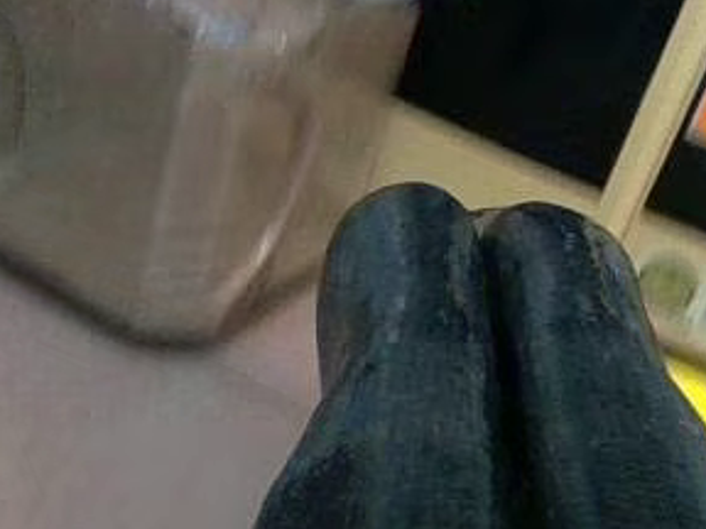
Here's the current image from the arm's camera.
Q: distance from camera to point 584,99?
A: 12.0 inches.
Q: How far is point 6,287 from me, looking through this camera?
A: 11.8 inches.
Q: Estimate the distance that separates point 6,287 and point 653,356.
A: 10.2 inches.
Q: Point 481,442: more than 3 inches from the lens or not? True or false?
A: False.
